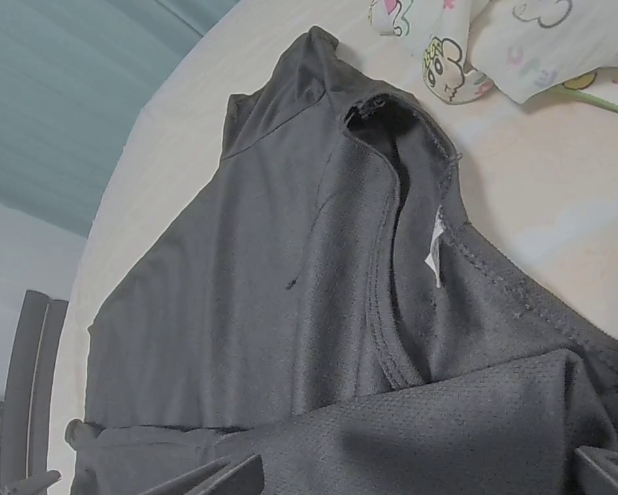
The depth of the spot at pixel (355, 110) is 6.5 inches.
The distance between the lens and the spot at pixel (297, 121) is 11.0 inches.
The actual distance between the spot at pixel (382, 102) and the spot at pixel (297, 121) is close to 4.9 inches.
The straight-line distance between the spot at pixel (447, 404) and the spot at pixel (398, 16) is 9.3 inches.
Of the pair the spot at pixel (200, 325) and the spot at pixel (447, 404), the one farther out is the spot at pixel (200, 325).
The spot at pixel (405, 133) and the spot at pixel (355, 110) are 1.4 inches apart.
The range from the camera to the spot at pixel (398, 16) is 8.0 inches.
